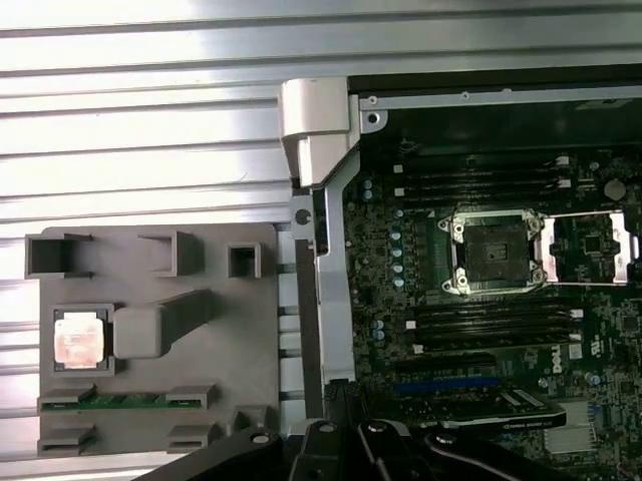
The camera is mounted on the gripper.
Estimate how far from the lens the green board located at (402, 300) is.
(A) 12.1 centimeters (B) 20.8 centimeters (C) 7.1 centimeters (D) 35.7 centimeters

(D) 35.7 centimeters

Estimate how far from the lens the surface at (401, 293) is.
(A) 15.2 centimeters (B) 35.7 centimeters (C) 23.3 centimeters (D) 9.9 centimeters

(B) 35.7 centimeters

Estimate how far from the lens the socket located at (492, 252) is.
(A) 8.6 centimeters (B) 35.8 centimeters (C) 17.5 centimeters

(B) 35.8 centimeters

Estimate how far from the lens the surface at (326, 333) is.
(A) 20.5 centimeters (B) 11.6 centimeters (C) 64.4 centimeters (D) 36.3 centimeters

(A) 20.5 centimeters

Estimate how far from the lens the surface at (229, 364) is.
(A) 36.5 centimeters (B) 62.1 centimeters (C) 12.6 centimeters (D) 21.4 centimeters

(A) 36.5 centimeters

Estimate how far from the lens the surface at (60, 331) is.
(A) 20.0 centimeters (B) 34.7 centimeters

(B) 34.7 centimeters

